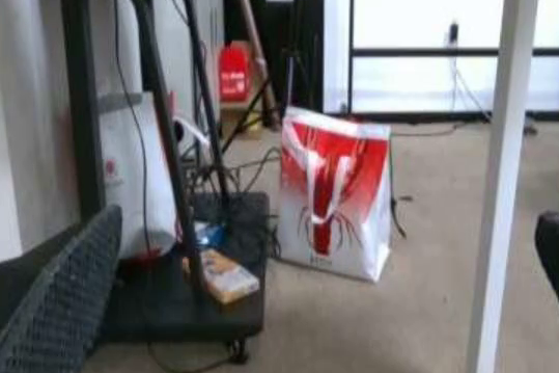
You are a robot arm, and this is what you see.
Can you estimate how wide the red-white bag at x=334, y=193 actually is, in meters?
Looks like 0.305 m.
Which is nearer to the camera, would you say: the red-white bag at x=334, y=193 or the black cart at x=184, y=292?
The black cart, it seems.
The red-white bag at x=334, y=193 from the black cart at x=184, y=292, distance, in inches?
17.2 in
